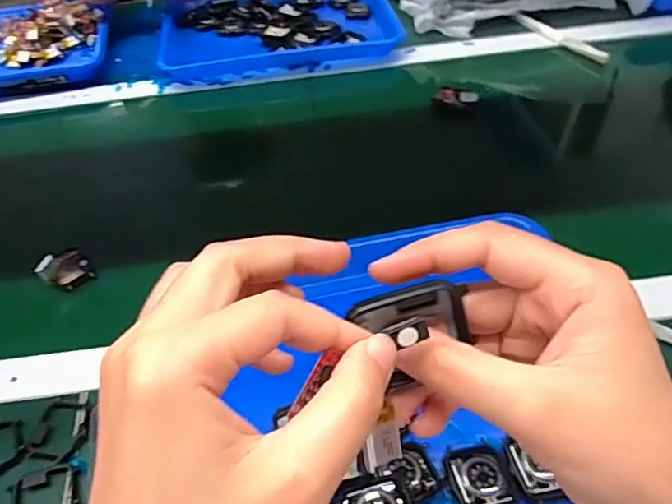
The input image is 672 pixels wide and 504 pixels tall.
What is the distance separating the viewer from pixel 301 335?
17.6 centimetres

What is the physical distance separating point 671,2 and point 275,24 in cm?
50.9

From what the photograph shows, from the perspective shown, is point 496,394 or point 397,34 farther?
point 397,34

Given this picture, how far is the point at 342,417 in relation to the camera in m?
0.162

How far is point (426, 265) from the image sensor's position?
20.9cm

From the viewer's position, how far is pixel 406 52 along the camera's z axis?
0.766 metres

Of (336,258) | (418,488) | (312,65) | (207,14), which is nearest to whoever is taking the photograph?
(336,258)

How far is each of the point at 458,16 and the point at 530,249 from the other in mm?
657

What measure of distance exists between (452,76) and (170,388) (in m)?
0.806

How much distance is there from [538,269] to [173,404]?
12.8 cm

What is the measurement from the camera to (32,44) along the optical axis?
0.794 m

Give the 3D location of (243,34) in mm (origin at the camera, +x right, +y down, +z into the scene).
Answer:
(-134, -307, 813)

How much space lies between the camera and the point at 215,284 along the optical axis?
185mm

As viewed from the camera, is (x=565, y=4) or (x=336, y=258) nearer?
(x=336, y=258)

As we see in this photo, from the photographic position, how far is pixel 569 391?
0.187 meters

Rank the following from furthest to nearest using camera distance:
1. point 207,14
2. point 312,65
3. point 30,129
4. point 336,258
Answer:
point 30,129 → point 207,14 → point 312,65 → point 336,258

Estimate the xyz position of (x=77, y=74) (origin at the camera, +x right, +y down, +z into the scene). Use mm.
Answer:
(-350, -239, 755)

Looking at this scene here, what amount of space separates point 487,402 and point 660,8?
783 mm

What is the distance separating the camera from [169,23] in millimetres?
820

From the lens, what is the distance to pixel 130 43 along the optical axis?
2.739 ft

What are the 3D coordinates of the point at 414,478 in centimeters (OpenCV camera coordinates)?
(4.7, 13.8, 35.9)

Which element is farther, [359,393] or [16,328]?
[16,328]

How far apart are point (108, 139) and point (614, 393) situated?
1009mm
